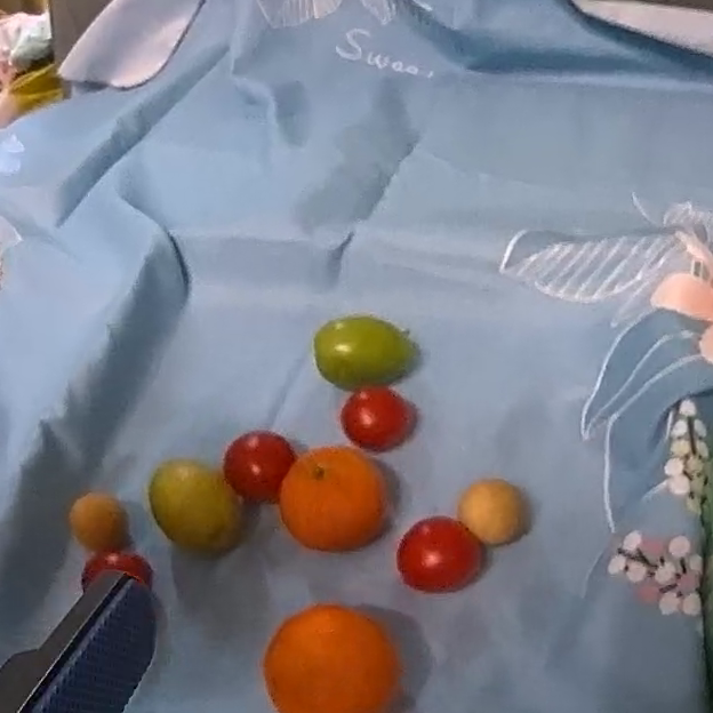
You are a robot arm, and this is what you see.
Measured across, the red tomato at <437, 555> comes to 3.2 cm.
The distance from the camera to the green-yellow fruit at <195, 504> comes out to 25.7 cm.
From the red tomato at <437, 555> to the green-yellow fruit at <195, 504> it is 9.5 cm.
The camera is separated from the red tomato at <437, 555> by 24.6 cm.
